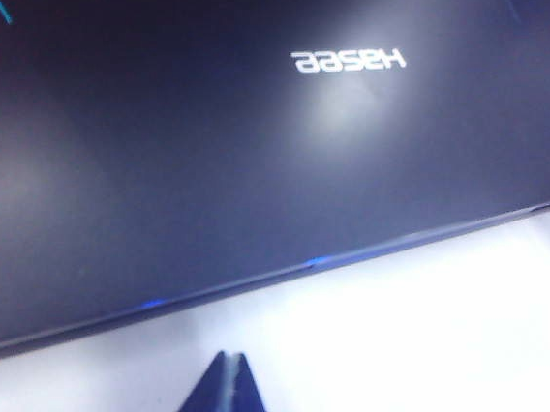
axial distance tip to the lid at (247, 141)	7 centimeters.
